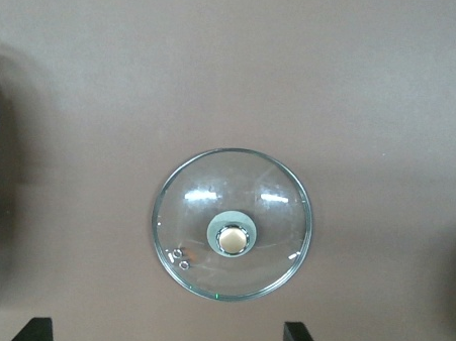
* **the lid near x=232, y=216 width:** 0.239 m
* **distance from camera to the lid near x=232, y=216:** 0.564 m
